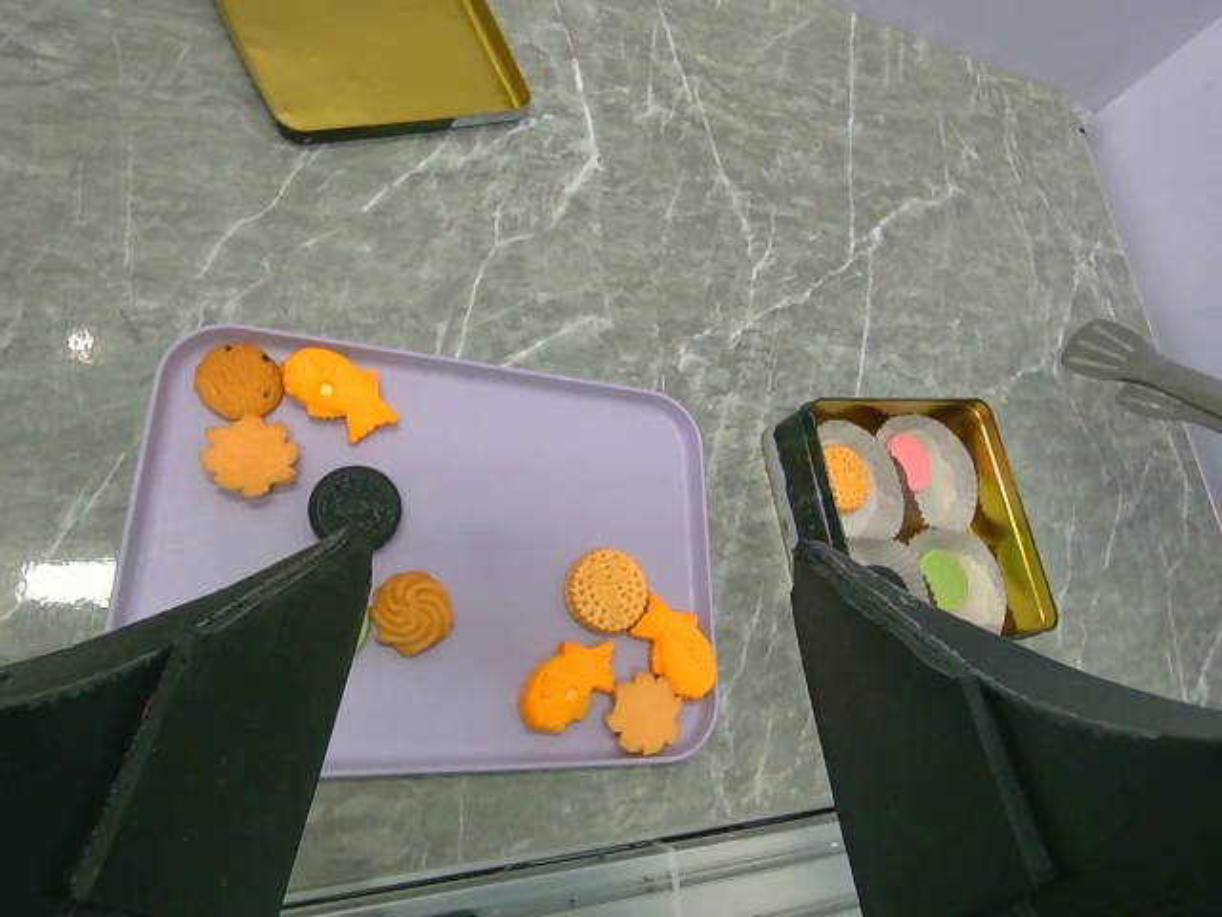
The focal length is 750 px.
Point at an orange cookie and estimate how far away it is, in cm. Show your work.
Position in the image: (604, 587)
Edges: (607, 549), (607, 633)
Size in pixels = 633 - 549 = 84 px
True size: about 4.7 cm
Depth = focal length * true size / size in pixels = 750 * 4.7 / 84 = 42.0 cm
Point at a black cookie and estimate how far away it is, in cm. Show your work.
Position in the image: (354, 495)
Edges: (312, 494), (402, 515)
Size in pixels = sqrt((402 - 312)^2 + (515 - 494)^2) = 92 px
True size: about 4.5 cm
Depth = focal length * true size / size in pixels = 750 * 4.5 / 92 = 36.7 cm
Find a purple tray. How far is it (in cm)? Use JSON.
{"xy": [520, 469], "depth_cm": 43.5}
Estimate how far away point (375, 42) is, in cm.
49.3
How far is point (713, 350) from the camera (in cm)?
52.6
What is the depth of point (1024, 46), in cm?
80.9
